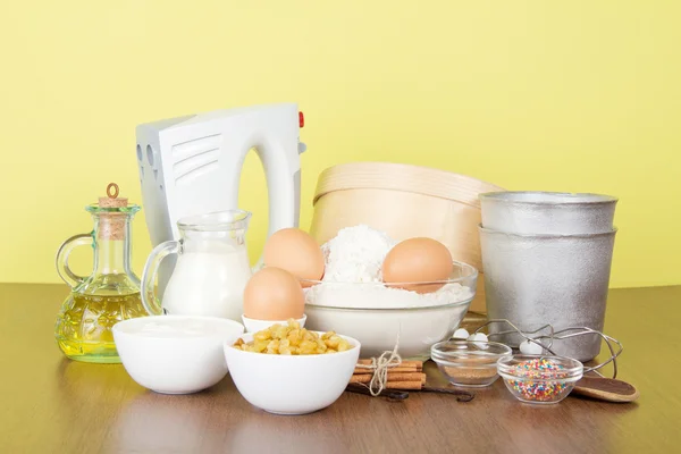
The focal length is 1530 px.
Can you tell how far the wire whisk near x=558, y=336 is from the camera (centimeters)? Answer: ~128.1 centimeters.
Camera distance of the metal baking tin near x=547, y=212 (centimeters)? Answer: ~126.5 centimeters.
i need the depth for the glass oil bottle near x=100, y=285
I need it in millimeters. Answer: ~1271 millimeters.
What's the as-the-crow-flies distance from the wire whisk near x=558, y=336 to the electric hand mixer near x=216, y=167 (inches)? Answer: ~13.1 inches.
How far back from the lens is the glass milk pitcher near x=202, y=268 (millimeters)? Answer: ~1233 millimeters.
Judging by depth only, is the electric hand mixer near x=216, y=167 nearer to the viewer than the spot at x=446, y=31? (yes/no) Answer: Yes.
